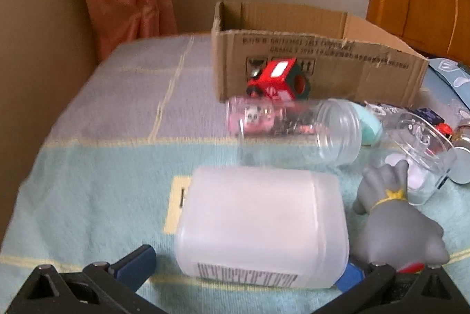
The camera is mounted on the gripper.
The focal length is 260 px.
The width of the white bottle seen at (251, 225) is 8.1cm.
Measured from the camera, the farther of the cardboard box and the grey figurine is the cardboard box.
The white bottle seen at (251, 225) lies at roughly 12.1cm from the camera.
